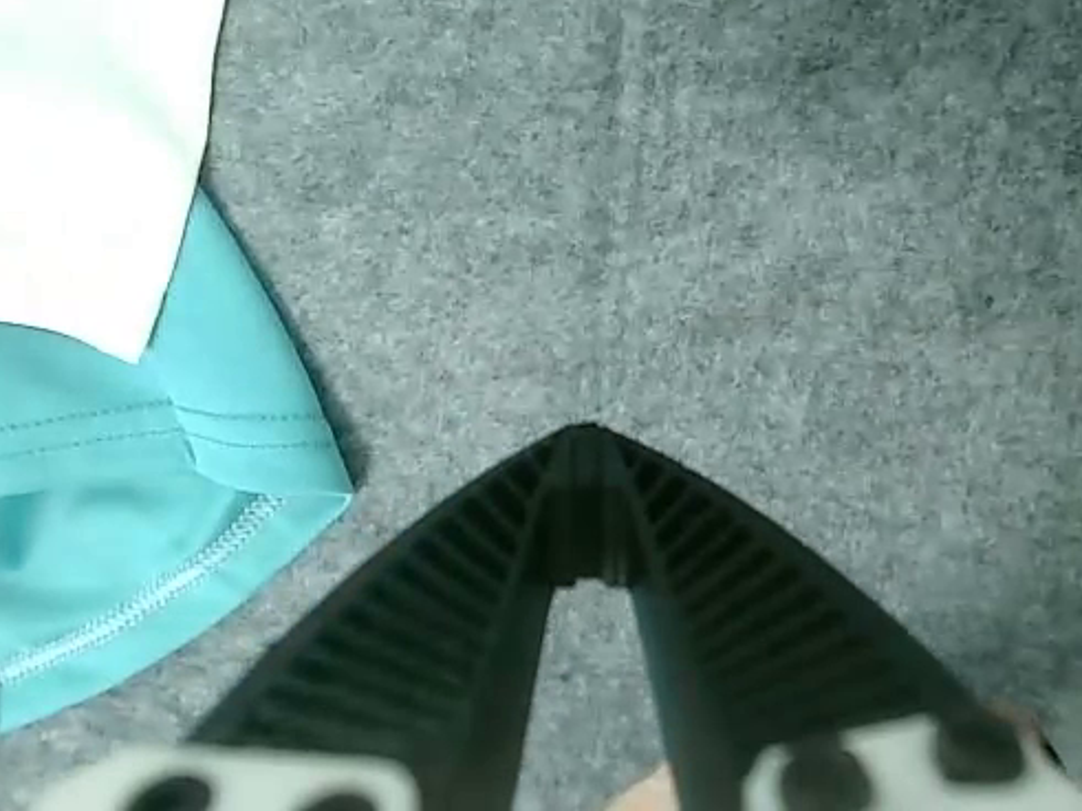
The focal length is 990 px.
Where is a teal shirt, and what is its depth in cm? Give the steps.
Position in the image: (111, 503)
Edge pixels: (0, 324), (176, 647)
Apparent span = √((176 − 0)² + (647 − 324)²) = 368 px
Physical span ≈ 9.2 cm
Depth = focal length × physical span / apparent span = 990 × 9.2 / 368 = 24.8 cm
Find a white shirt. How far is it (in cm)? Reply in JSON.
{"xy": [78, 40], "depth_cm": 20.5}
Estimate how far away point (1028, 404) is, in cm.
23.1
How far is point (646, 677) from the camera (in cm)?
25.1
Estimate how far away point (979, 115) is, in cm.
21.3
